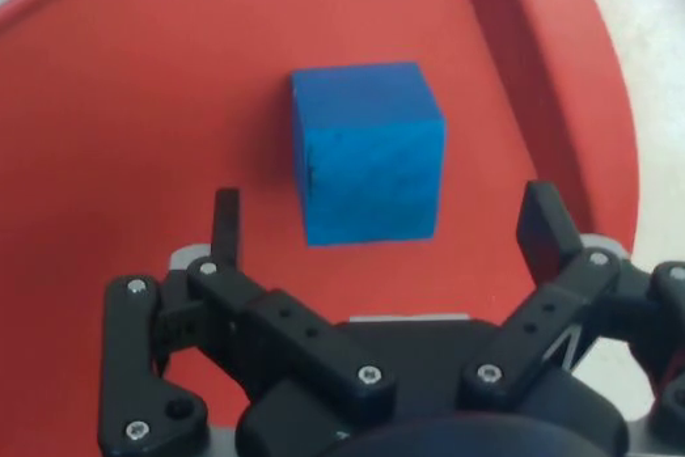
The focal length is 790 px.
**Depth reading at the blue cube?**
The camera is separated from the blue cube by 23.5 cm.

